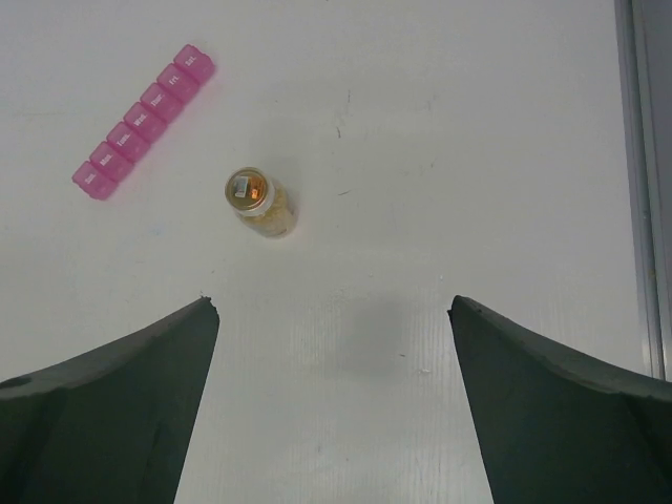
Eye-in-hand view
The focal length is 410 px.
> How far ahead of the fingertips is the pink containers located at (142,121), measured along the gripper's pointing direction? Tell me briefly.
Approximately 315 millimetres.
> Give the distance from the end effector fingertips to the pills located at (275,218). Tell me briefly.
236 millimetres.
> Operator question: is the pink containers located at (142,121) on the right of the gripper?
no
